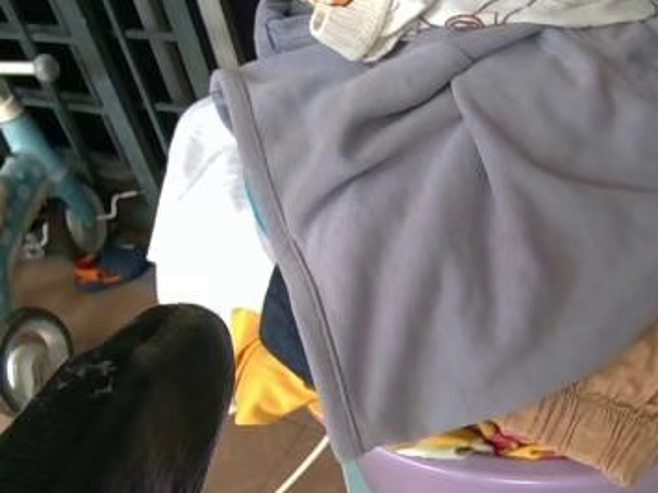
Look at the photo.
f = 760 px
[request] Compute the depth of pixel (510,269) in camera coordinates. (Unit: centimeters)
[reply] 30.0 cm from the camera.
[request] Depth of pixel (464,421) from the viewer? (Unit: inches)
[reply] The camera is 12.0 in from pixel (464,421).
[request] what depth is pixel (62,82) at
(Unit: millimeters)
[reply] Its depth is about 1474 mm.
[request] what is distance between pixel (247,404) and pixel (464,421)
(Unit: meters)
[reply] The distance is about 0.114 m.
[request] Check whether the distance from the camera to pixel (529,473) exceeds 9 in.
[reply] yes
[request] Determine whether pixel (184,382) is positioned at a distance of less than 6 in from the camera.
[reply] yes
